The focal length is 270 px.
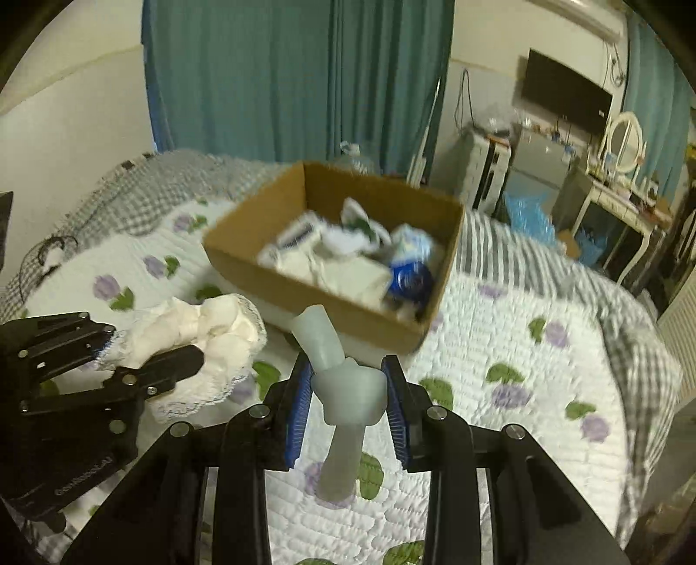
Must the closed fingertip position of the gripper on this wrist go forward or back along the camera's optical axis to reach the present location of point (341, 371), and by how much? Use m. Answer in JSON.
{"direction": "back", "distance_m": 0.023}

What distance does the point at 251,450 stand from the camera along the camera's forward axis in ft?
0.198

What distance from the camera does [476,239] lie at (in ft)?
1.336

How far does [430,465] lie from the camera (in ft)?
0.213

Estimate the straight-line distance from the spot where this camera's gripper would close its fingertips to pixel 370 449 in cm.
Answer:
13.4

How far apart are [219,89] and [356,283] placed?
1.324 metres

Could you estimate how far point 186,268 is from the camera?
35.7 centimetres

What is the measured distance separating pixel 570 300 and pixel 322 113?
2156 mm

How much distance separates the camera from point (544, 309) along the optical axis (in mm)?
308

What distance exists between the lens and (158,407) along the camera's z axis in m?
0.119

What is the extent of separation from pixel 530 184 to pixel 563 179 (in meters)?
0.261

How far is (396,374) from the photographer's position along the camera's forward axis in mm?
103

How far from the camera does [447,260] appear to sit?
240mm

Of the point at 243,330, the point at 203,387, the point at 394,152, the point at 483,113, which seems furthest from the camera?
the point at 394,152

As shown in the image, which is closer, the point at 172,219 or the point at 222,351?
the point at 222,351

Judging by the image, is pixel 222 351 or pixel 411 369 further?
pixel 411 369

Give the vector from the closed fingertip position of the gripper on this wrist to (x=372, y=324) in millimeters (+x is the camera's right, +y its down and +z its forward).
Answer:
(17, -13, 64)

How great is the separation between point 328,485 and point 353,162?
1.647m

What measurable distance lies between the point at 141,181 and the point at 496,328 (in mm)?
945

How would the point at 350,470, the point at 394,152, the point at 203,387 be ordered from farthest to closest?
the point at 394,152
the point at 203,387
the point at 350,470

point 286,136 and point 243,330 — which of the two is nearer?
point 243,330

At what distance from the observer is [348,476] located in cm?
9.7

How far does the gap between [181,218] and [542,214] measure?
1.575 m

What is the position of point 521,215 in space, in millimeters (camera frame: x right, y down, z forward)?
(961, -419, 1207)

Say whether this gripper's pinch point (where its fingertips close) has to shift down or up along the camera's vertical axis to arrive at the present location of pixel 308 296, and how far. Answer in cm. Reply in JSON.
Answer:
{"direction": "up", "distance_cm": 3.3}

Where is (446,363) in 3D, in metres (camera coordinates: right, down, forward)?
(0.110, 0.079, 0.274)

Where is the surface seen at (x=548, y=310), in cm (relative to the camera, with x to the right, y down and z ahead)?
(29.1, 2.6, 30.6)
